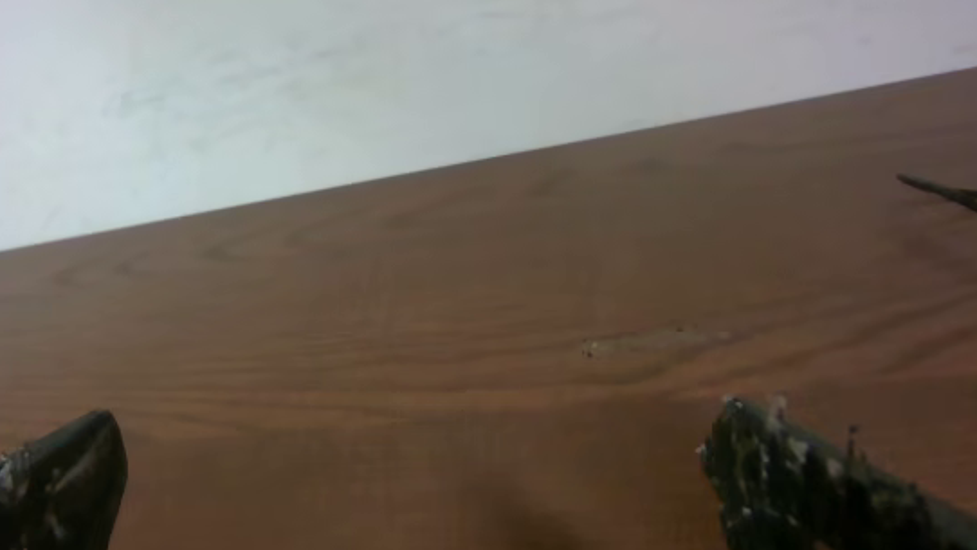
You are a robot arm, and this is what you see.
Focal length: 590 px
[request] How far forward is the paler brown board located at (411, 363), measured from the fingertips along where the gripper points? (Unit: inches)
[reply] 9.4 in
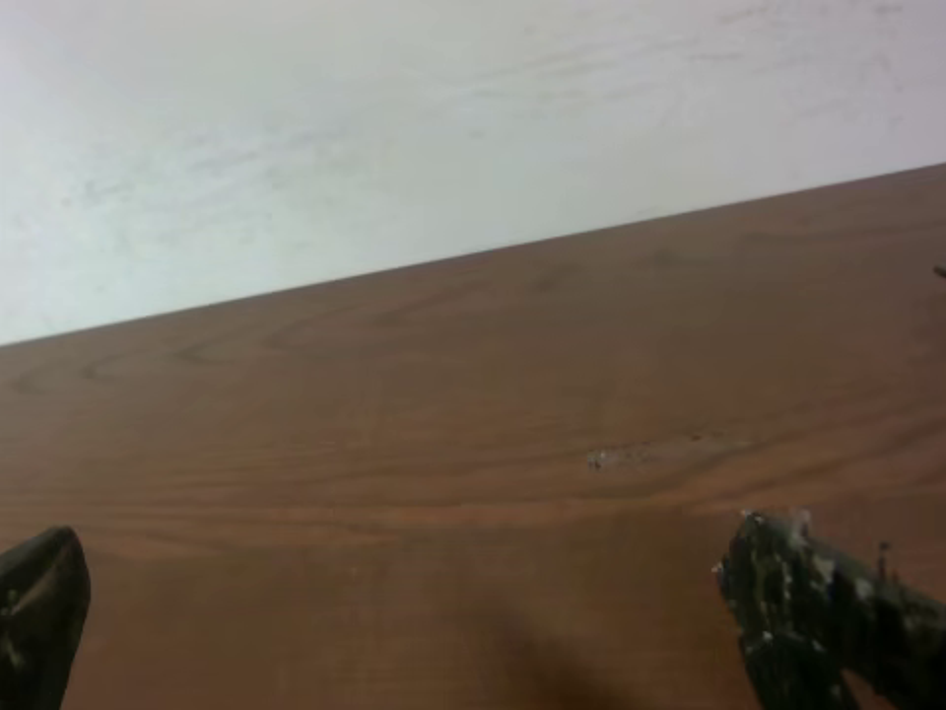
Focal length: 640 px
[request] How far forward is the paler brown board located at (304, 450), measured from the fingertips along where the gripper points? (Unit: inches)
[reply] 11.1 in
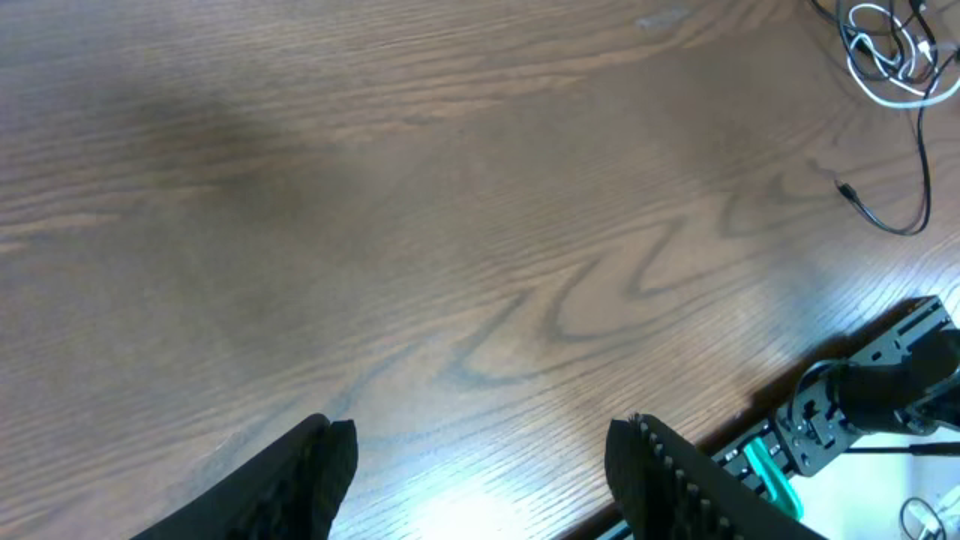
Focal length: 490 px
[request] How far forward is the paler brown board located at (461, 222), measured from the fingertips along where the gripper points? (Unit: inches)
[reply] 13.8 in
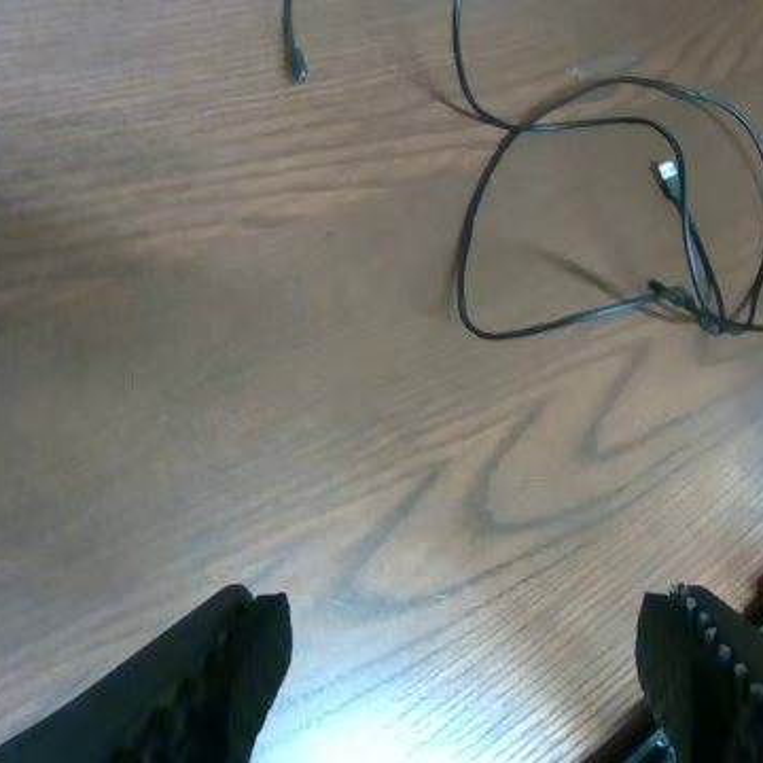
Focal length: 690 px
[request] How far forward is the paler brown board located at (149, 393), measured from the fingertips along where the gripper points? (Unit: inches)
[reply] 10.6 in
